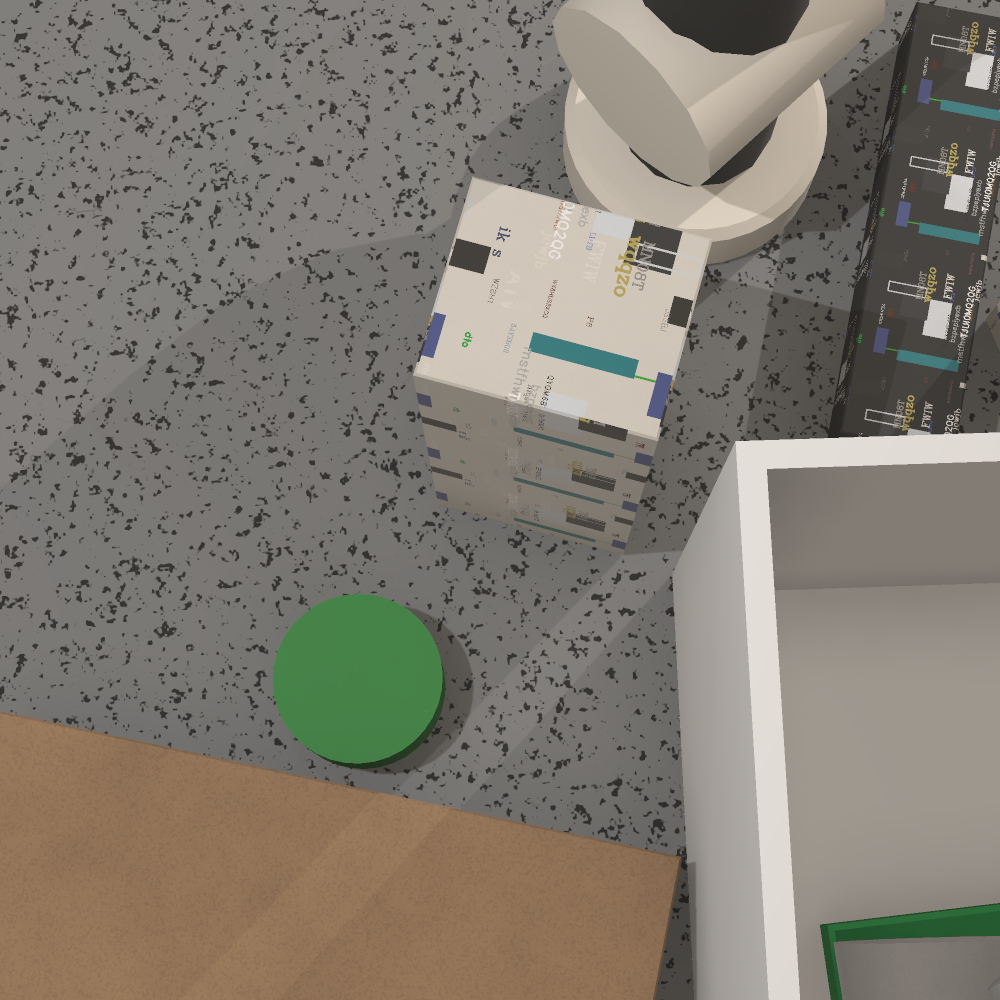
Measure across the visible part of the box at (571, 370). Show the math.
True size ≈ 7.5 cm
Edge pixels: (426, 331), (669, 397)
Size in the image = √((669 − 426)² + (397 − 331)²) = 252 px
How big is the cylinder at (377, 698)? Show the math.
True size ≈ 6.5 cm
Edge pixels: (298, 619), (421, 742)
Size in the image = √((421 − 298)² + (742 − 619)²) = 174 px
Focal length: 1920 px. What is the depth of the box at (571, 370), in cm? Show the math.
Distance from the camera = focal length × true size ÷ size in the image = 1920 × 7.5 ÷ 252 = 57.1 cm
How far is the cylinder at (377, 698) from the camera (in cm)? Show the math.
Distance from the camera = focal length × true size ÷ size in the image = 1920 × 6.5 ÷ 174 = 71.7 cm
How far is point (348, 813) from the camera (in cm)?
68.3
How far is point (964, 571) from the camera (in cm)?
71.4
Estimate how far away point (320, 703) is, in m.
0.710
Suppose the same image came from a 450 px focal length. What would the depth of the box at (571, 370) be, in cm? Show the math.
Distance from the camera = focal length × true size ÷ size in the image = 450 × 7.5 ÷ 252 = 13.4 cm
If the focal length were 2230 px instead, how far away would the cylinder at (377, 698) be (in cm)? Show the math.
Distance from the camera = focal length × true size ÷ size in the image = 2230 × 6.5 ÷ 174 = 83.3 cm
